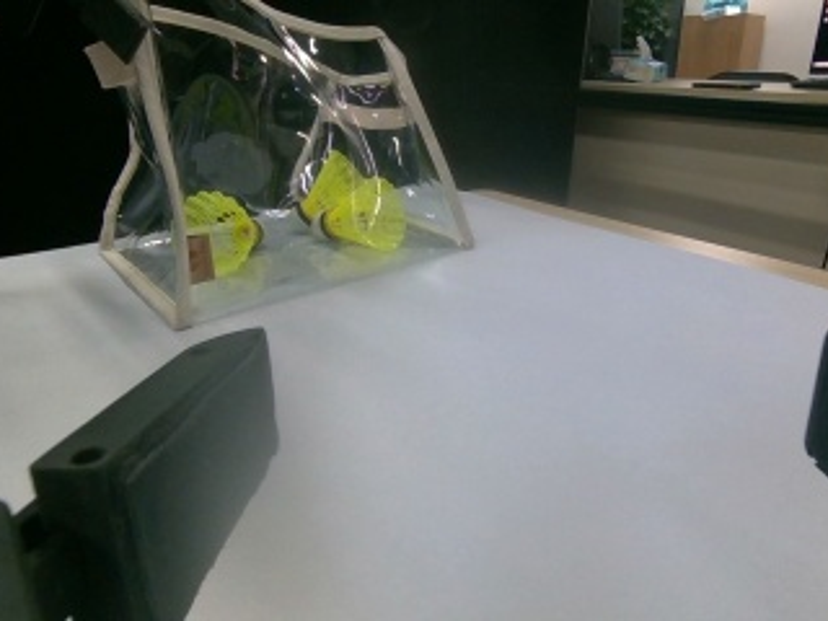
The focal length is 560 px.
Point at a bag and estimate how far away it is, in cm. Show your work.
Pixel: (285, 195)
Edges: (124, 168), (413, 88)
Size in pixels = √((413 - 124)² + (168 - 88)²) = 300 px
Real size ≈ 23.8 cm
Distance = focal length × real size / size in pixels = 560 × 23.8 / 300 = 44.4 cm
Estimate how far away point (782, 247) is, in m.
1.28
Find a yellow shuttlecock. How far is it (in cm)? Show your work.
Pixel: (223, 231)
Edges: (220, 195), (229, 272)
Size in pixels = √((229 - 220)² + (272 - 195)²) = 78 px
Real size ≈ 5.8 cm
Distance = focal length × real size / size in pixels = 560 × 5.8 / 78 = 41.6 cm
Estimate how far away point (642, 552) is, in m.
0.20
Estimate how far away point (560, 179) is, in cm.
126.6
